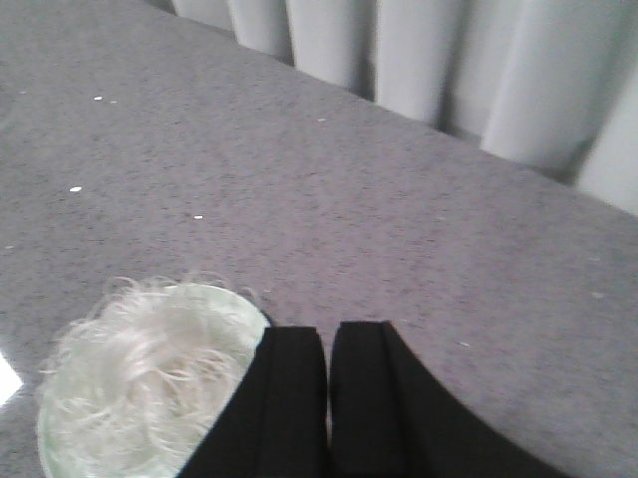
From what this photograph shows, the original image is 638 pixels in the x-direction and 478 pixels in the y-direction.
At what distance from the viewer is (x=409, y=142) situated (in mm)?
543

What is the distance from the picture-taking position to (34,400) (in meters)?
0.408

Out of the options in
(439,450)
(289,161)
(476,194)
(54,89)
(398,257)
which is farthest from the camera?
(54,89)

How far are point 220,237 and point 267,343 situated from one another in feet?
1.310

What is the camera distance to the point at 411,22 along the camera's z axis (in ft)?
1.580

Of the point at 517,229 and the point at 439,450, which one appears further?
the point at 517,229

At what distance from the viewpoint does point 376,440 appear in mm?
75

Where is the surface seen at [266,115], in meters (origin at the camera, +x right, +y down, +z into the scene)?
(-0.060, -0.136, 0.596)

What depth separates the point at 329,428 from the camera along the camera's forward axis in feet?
0.268

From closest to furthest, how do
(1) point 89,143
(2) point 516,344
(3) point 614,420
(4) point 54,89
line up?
(3) point 614,420, (2) point 516,344, (1) point 89,143, (4) point 54,89

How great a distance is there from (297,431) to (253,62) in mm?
646

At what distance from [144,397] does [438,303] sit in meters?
0.243

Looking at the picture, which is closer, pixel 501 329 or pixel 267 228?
pixel 501 329

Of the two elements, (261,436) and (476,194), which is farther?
(476,194)

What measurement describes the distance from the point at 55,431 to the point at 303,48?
1.596 ft

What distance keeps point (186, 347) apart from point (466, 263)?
0.250m

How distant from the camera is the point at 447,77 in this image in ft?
1.743

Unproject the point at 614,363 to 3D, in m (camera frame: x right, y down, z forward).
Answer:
(0.227, 0.104, 0.377)

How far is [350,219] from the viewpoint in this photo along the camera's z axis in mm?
486

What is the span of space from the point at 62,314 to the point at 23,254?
9.5 cm

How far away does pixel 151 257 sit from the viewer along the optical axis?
1.583 feet

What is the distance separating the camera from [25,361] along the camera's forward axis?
42.9 cm

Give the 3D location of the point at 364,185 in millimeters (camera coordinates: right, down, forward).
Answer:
(51, -44, 511)
